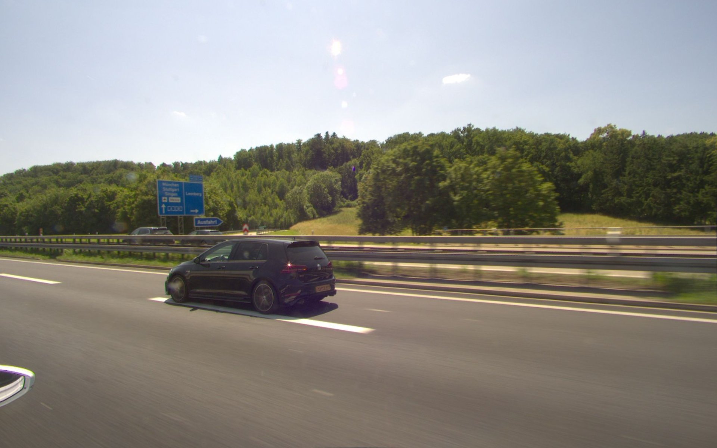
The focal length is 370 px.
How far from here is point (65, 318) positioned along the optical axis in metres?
6.67

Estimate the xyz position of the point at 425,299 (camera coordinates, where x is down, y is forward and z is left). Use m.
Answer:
(1.56, 8.65, -1.57)

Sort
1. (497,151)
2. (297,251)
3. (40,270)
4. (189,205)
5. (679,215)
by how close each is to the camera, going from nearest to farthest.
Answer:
1. (297,251)
2. (40,270)
3. (497,151)
4. (189,205)
5. (679,215)

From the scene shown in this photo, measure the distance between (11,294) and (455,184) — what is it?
29285 mm

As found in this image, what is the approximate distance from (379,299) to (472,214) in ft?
84.0

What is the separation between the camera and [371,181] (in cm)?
3927

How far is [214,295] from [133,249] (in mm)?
15865

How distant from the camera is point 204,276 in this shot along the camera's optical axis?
26.3ft

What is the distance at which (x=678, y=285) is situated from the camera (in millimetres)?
8333

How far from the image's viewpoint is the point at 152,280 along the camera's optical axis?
12.3 metres

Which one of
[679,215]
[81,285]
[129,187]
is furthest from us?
[679,215]

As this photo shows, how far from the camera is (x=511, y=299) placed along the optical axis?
8553mm

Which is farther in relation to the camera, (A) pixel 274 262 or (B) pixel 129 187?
(B) pixel 129 187

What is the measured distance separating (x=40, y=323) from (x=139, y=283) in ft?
18.6

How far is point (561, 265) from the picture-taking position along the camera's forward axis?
9.16 m

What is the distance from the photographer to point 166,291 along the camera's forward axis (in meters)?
9.95

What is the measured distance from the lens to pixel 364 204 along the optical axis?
40.7 metres

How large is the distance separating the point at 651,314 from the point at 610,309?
2.18ft

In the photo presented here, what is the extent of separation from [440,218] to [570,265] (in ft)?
77.5

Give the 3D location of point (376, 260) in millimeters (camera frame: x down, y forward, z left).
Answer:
(925, 11969, -568)

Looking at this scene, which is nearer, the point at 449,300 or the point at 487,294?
the point at 449,300

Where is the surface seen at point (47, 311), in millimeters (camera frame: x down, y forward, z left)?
(1562, 7374, 6258)

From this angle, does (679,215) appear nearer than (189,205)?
No
